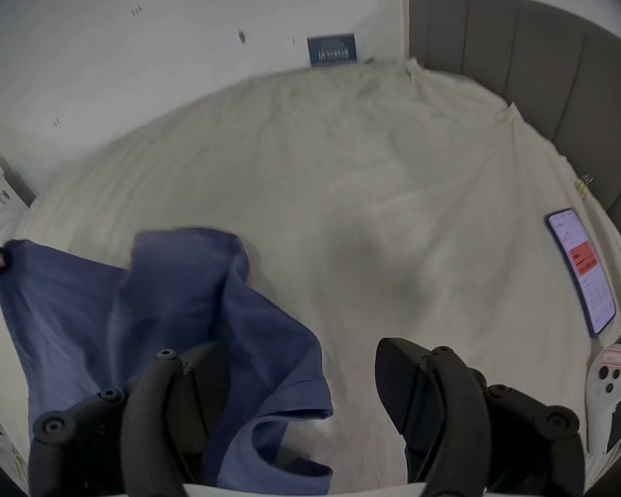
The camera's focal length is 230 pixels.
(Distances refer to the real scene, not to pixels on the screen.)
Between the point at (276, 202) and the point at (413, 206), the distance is 14.8 centimetres.
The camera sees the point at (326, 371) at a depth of 15.3 centimetres.
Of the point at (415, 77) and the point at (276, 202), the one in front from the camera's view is the point at (276, 202).
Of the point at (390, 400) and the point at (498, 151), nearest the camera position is the point at (390, 400).
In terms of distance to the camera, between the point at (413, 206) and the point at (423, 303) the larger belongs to the point at (413, 206).
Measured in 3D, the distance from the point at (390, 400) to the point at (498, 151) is 34.8 centimetres.
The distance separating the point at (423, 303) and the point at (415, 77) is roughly 54.0 centimetres.
